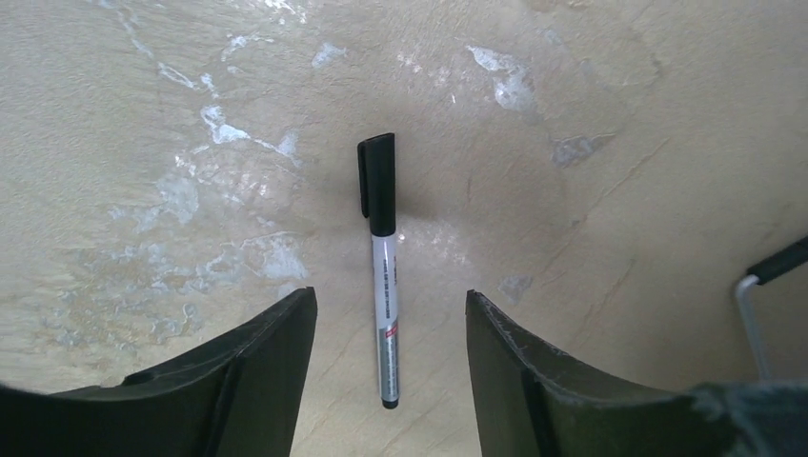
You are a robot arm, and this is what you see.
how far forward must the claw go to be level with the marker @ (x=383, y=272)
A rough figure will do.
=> 0.03 m
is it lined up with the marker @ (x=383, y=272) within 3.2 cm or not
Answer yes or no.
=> Yes
